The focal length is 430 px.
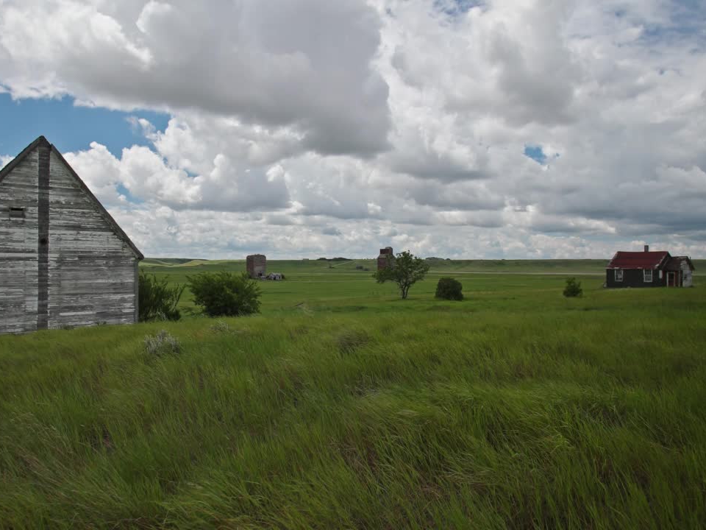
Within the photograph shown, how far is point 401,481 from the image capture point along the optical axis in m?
2.91

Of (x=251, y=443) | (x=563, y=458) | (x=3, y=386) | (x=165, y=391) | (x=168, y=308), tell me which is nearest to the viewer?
(x=563, y=458)

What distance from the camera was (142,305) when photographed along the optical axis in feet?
77.8

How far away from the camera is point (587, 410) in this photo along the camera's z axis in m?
3.63

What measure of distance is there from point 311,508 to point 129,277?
69.2 ft

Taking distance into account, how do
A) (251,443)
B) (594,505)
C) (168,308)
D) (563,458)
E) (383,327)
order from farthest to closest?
(168,308) → (383,327) → (251,443) → (563,458) → (594,505)

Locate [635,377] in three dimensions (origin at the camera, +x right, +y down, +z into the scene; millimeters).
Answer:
(2969, 1189, 4798)

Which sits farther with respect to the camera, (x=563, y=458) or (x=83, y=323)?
(x=83, y=323)

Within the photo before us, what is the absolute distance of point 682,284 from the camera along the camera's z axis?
6647 cm

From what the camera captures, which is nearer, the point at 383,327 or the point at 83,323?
the point at 383,327

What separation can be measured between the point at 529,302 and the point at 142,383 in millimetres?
35894

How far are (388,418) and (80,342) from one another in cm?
993

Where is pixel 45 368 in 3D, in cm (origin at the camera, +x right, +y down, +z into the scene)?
(-530, 178, 702)

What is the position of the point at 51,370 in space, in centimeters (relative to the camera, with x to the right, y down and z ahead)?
(-500, 176, 678)

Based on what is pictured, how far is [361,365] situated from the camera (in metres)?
5.58

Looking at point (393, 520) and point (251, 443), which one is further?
point (251, 443)

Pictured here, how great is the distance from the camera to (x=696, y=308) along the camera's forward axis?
60.6ft

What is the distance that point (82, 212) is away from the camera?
19489 millimetres

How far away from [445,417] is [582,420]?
96 centimetres

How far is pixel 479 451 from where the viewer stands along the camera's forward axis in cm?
301

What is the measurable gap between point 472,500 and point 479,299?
143 feet

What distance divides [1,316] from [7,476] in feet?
61.7

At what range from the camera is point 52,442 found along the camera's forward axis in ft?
13.1
